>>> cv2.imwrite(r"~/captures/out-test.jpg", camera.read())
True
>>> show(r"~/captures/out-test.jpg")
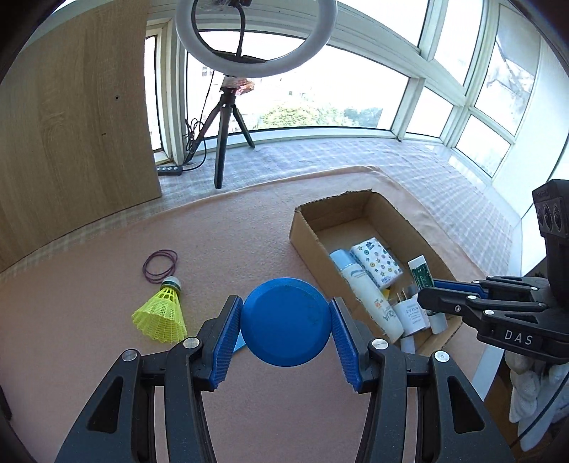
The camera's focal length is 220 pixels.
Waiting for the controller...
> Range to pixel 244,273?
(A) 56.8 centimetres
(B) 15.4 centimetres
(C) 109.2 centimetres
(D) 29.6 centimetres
(D) 29.6 centimetres
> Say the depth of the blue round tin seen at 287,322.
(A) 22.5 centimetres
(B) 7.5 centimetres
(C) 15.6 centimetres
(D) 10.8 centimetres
(D) 10.8 centimetres
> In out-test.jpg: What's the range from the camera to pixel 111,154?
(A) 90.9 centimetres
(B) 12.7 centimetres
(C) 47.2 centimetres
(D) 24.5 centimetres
(D) 24.5 centimetres
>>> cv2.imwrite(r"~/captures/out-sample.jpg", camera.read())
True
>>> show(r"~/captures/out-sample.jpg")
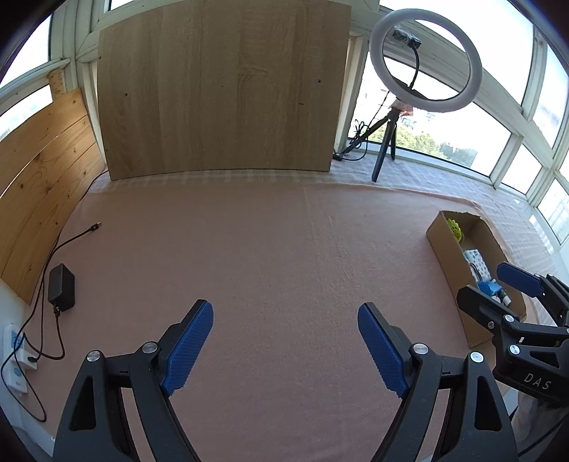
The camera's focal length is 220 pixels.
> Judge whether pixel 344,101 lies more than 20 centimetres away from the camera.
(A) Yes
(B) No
(A) Yes
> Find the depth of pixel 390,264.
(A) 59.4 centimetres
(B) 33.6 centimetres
(B) 33.6 centimetres
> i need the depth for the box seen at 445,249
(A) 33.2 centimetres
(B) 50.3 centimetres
(A) 33.2 centimetres
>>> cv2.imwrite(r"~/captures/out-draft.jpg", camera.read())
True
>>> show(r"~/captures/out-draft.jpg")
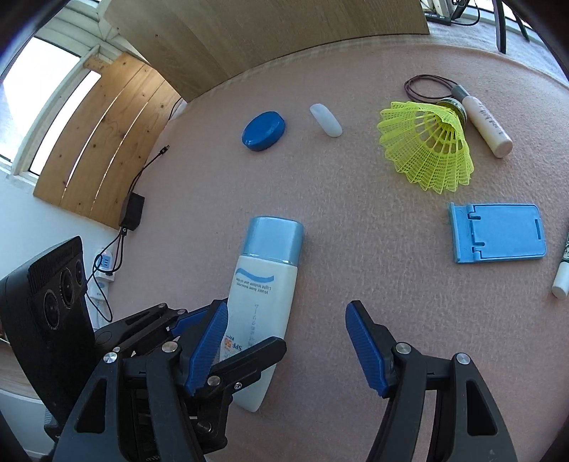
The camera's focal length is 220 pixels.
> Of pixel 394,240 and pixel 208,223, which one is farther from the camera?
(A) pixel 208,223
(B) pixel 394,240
(A) pixel 208,223
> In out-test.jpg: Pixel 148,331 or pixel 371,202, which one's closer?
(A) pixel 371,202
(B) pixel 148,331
(B) pixel 148,331
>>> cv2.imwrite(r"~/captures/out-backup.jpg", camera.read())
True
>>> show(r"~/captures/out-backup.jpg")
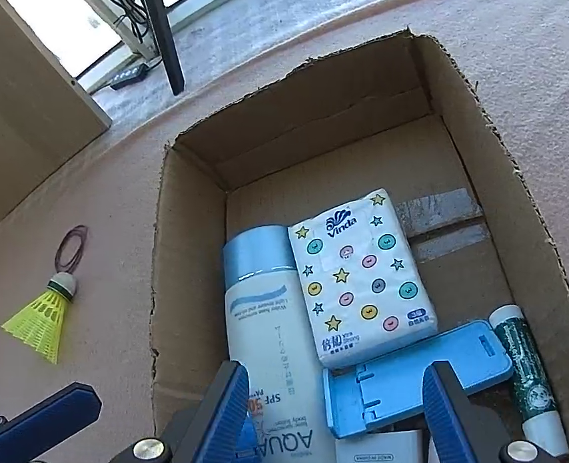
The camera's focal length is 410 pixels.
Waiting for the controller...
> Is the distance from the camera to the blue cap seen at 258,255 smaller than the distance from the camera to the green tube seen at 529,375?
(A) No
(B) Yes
(A) No
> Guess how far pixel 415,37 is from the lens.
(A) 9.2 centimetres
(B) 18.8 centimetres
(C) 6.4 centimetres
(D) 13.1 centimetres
(B) 18.8 centimetres
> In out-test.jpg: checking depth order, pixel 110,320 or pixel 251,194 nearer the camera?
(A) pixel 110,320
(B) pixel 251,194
(A) pixel 110,320
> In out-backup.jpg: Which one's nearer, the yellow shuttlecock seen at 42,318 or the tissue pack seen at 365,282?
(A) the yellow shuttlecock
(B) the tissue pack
(B) the tissue pack
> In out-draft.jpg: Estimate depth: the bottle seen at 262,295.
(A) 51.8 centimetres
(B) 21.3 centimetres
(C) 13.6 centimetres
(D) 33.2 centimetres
(C) 13.6 centimetres
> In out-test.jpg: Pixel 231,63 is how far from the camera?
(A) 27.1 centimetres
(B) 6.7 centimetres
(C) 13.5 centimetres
(A) 27.1 centimetres
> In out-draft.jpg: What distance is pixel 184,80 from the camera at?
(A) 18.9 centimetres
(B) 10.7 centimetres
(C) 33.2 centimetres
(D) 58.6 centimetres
(C) 33.2 centimetres
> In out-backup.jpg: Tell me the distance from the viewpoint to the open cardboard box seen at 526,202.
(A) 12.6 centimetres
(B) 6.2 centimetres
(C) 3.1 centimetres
(A) 12.6 centimetres
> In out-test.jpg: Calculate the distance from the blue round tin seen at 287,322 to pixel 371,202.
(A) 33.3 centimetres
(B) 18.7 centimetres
(A) 33.3 centimetres
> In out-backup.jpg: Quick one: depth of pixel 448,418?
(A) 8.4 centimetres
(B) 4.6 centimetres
(A) 8.4 centimetres
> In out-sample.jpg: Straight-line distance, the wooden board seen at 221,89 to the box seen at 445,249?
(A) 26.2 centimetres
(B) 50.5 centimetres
(B) 50.5 centimetres
